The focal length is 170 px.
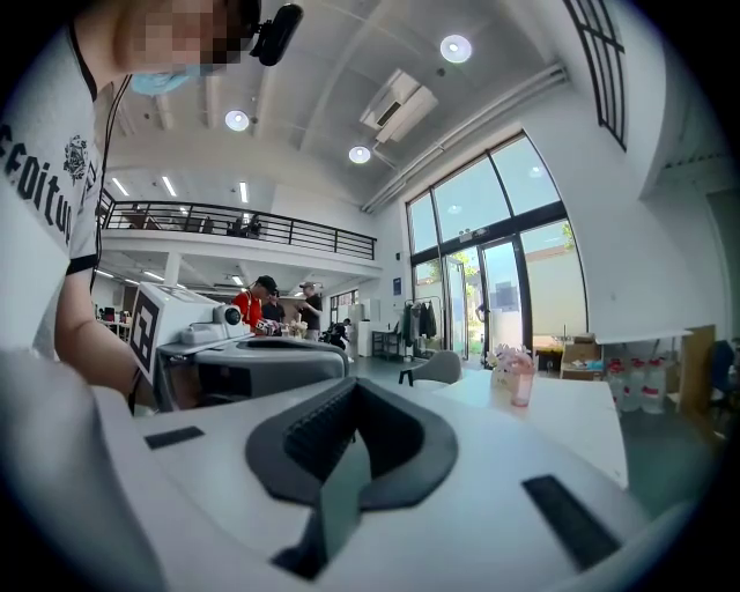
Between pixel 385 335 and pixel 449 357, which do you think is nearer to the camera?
pixel 449 357

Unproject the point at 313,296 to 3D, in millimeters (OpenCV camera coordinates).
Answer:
(-865, 32, 3067)

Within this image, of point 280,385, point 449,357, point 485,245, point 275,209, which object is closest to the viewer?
point 280,385

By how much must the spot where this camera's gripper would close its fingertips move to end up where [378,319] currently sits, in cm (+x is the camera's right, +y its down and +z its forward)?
(50.5, 70.0, 510.0)

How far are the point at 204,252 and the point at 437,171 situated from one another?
18.836ft

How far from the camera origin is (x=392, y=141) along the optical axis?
3665 millimetres

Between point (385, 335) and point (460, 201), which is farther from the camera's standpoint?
point (385, 335)

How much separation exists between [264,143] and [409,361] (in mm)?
6904

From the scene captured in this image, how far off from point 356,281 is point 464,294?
3506mm

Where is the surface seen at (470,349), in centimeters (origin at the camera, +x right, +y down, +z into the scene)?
(236.7, 120.8, 337.8)

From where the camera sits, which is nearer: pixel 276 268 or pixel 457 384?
pixel 457 384

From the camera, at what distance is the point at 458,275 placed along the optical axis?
12.431 ft

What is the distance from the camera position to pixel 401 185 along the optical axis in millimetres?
4355

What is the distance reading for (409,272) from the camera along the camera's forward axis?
15.006 feet

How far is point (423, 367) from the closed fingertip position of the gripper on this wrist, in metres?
1.60

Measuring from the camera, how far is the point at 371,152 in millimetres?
3893

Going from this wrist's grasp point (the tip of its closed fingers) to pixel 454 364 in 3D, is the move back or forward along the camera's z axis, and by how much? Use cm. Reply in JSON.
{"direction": "forward", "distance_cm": 120.5}

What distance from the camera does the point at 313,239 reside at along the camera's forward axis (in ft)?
15.06

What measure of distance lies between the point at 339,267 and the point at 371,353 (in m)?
2.63

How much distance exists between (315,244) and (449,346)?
13.931 ft

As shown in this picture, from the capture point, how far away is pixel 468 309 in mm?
3498

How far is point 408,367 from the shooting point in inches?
142.42

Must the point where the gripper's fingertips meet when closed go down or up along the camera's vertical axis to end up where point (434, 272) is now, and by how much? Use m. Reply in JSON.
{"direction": "up", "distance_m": 0.614}

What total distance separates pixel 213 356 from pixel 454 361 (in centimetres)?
160.4

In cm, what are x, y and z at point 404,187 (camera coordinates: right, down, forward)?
(120.3, -306.7, 446.8)

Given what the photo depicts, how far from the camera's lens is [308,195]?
4519 mm

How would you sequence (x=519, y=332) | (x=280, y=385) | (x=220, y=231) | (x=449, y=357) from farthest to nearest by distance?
(x=220, y=231) → (x=519, y=332) → (x=449, y=357) → (x=280, y=385)
